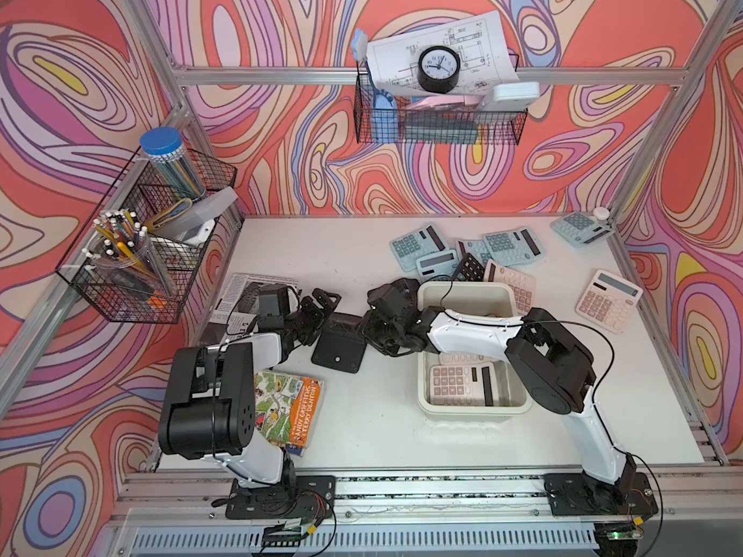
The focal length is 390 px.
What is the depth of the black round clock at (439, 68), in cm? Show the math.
Real size ≈ 8.6 cm
Endpoints: (418, 68), (460, 68)
Size in pixels = 460 - 418 = 42 px
Depth = focal length * real size / size in pixels = 390 * 8.6 / 42 = 79.9 cm
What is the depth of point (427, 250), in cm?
111.0
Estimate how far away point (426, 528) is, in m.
0.72
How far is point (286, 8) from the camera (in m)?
0.82
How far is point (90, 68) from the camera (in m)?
0.69
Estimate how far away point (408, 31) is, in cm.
85.4
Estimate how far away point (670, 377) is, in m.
0.93
